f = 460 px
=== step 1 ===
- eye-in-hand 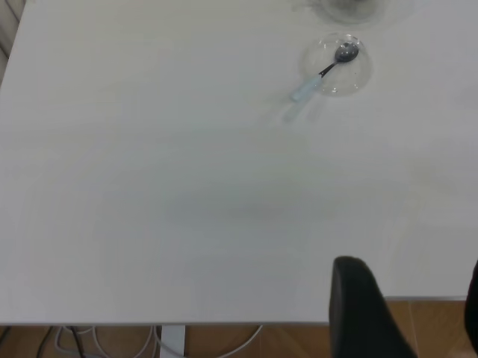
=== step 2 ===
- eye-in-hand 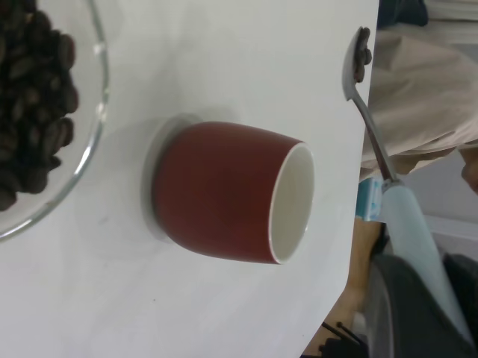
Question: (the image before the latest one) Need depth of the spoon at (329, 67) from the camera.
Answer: Approx. 57.2 centimeters.

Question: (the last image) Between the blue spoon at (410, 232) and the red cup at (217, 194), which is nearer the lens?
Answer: The blue spoon.

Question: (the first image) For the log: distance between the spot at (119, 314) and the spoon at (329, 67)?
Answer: Approx. 37.6 centimeters.

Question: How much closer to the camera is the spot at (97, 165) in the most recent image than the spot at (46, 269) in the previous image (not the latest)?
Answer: 21.2 centimeters.

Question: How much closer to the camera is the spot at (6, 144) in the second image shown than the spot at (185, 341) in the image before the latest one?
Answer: 117.5 centimeters.

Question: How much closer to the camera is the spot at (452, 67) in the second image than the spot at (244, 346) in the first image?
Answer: 21.9 centimeters.

